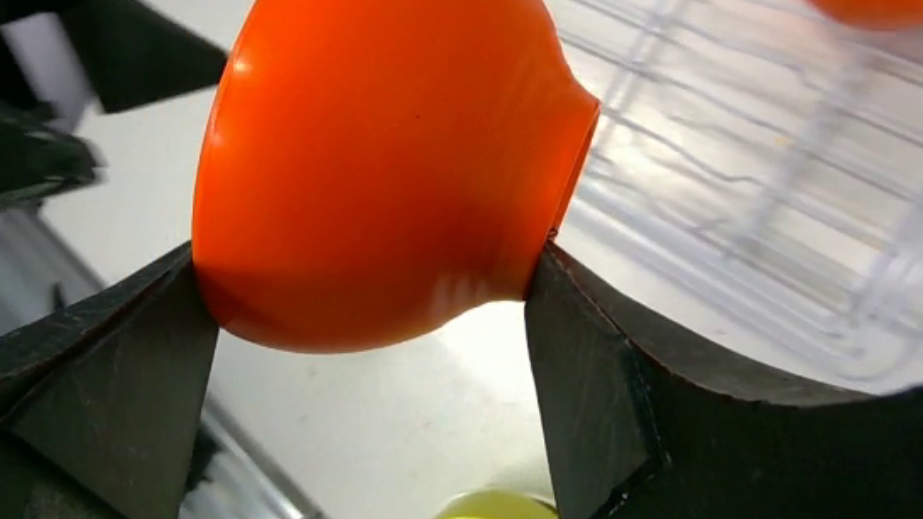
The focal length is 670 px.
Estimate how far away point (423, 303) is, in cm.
12.9
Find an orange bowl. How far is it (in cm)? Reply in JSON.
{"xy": [382, 122], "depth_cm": 11.3}
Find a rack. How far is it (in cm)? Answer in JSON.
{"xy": [687, 19], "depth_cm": 43.1}
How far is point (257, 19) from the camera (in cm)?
11.3
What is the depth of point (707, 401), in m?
0.06
